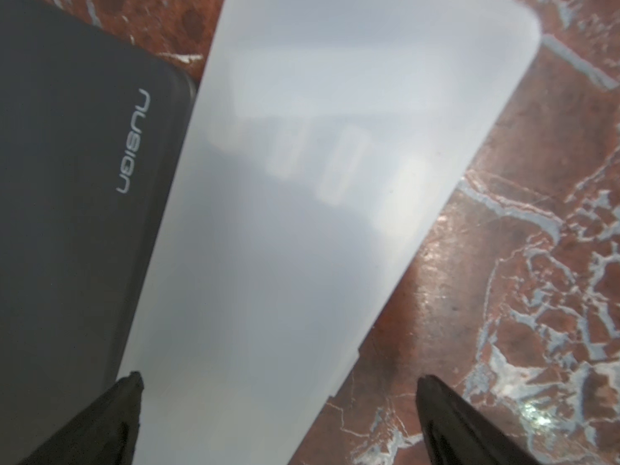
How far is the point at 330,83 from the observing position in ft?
0.29

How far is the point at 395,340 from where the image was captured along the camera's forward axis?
0.11 meters

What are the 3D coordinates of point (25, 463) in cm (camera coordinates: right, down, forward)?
(-6.2, 4.7, 5.4)

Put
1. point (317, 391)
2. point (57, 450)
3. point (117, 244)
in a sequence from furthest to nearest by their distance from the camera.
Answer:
point (317, 391) → point (117, 244) → point (57, 450)

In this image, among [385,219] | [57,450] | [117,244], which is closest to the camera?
[57,450]

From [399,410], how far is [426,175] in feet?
0.30

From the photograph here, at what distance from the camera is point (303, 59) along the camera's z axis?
0.09 meters

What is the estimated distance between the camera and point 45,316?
3.37 inches

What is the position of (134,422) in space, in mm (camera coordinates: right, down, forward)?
(-58, 59, 87)

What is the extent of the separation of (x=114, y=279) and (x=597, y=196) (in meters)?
0.15

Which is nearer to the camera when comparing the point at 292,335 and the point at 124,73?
the point at 124,73

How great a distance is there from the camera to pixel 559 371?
11.5 cm

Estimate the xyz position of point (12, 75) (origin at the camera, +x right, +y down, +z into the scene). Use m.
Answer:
(-0.081, -0.040, 0.067)

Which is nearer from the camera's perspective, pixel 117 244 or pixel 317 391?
pixel 117 244

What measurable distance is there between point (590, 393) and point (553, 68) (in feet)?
0.35

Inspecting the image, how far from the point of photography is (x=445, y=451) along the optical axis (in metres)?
0.09

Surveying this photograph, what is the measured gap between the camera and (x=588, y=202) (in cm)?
9.9

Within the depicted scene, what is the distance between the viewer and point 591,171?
0.10 m

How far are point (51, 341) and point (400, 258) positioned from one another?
0.12 meters

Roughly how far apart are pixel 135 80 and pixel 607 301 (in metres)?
0.16

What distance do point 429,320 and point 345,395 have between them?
0.05 metres

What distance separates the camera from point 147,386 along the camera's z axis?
0.12 m

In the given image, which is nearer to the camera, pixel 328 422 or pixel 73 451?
pixel 73 451
